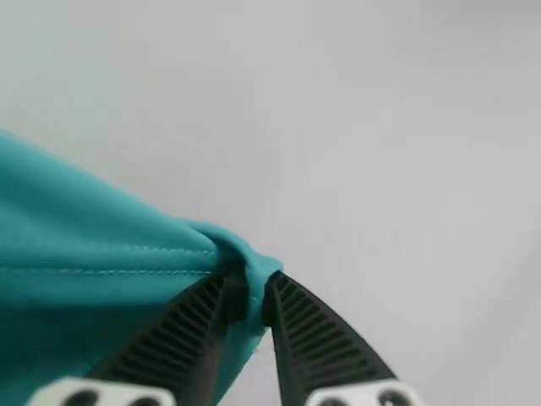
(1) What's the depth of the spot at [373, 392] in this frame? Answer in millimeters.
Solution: Close to 74 millimeters.
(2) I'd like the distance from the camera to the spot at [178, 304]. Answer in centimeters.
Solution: Approximately 10.2 centimeters.
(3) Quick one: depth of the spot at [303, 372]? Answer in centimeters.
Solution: It's 8.3 centimeters away.
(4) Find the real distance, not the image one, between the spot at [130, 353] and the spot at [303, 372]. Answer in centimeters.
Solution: It comes to 3.8 centimeters.
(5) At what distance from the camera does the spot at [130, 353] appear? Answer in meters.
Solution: Somewhere near 0.084 meters.
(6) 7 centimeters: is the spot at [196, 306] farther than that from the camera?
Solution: yes
